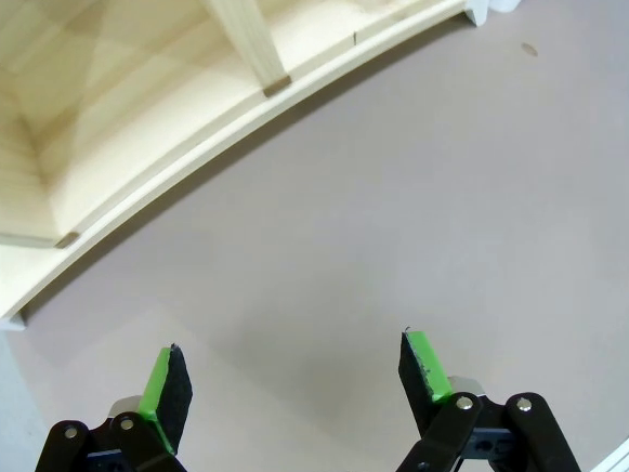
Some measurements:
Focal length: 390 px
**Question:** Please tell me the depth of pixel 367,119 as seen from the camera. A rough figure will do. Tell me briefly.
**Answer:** About 295 millimetres.

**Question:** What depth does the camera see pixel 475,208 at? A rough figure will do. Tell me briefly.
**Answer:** Looks like 281 millimetres.

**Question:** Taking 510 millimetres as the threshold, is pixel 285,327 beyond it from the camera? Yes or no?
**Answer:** no

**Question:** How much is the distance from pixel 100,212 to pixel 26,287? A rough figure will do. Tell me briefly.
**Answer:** ~109 millimetres

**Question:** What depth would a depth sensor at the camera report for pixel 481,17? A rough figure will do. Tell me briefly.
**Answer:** 280 millimetres.

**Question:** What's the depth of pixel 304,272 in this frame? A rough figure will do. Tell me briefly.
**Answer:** Approximately 293 millimetres.

